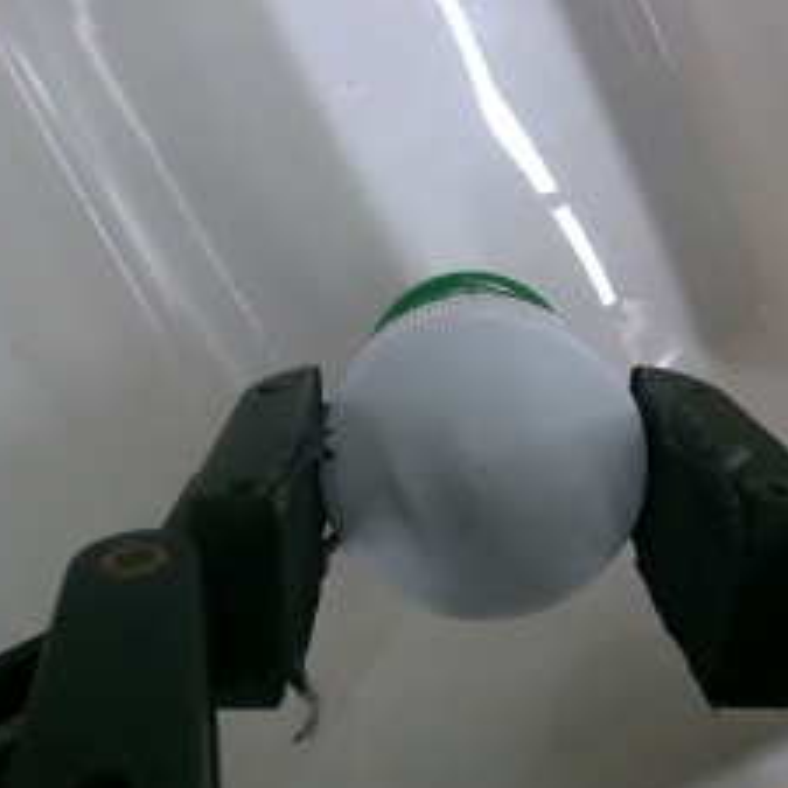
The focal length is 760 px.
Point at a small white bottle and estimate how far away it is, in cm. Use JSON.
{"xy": [481, 478], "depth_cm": 9.1}
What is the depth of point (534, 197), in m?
0.197
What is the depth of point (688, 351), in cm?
20.5
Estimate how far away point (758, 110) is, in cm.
18.5
